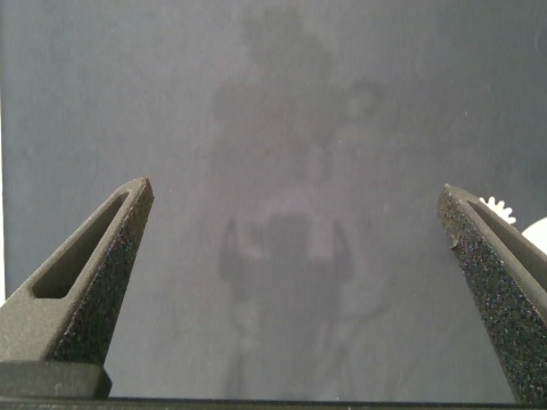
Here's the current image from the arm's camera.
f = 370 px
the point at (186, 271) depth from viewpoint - 39 centimeters
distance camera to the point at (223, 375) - 38 centimeters
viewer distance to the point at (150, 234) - 39 centimeters
